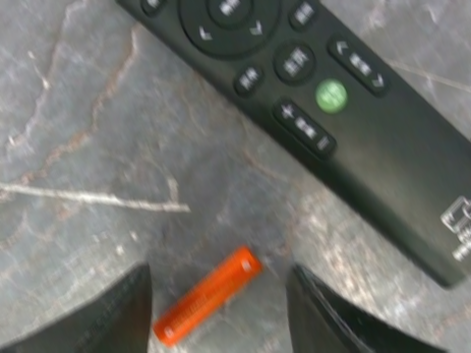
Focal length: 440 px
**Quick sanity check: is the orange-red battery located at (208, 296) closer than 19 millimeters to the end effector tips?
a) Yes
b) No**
a) Yes

